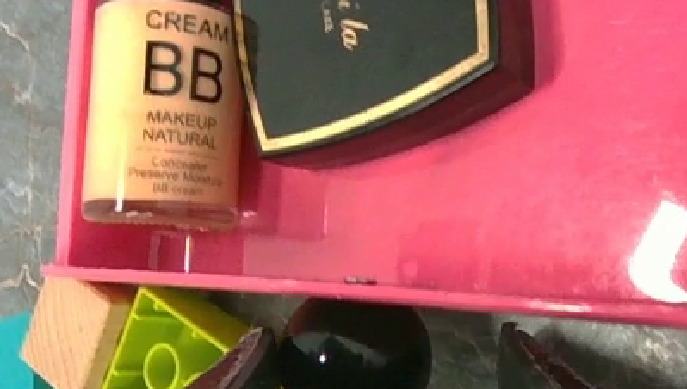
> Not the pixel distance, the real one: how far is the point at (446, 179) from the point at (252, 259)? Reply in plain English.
Best guess: 5.9 centimeters.
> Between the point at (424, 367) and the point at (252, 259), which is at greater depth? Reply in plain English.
I think the point at (252, 259).
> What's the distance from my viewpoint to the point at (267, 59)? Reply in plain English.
Roughly 17.2 centimeters.
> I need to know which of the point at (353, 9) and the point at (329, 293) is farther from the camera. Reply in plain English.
My answer is the point at (353, 9).
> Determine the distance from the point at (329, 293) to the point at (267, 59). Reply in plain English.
roughly 6.2 centimeters
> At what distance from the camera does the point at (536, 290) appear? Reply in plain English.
14.5 centimeters or so.
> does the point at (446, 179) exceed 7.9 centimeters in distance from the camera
Yes
